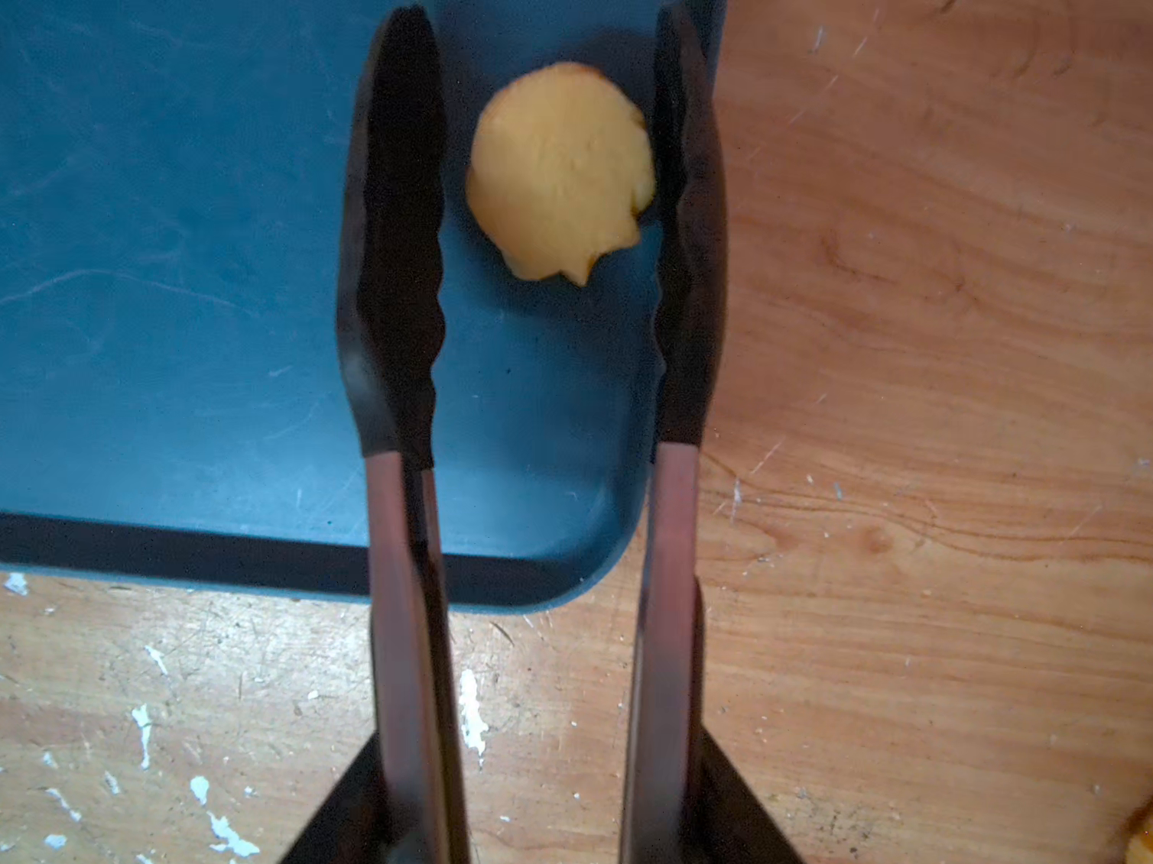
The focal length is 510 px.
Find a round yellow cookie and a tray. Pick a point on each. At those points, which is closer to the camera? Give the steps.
Round yellow cookie: pixel (561, 172), depth: about 10.6 cm
Tray: pixel (60, 276), depth: about 13.0 cm
Compare the depths: 10.6 < 13.0
Closer: round yellow cookie
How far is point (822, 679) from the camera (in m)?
0.17
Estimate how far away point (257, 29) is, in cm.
12.1
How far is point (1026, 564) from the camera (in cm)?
16.4
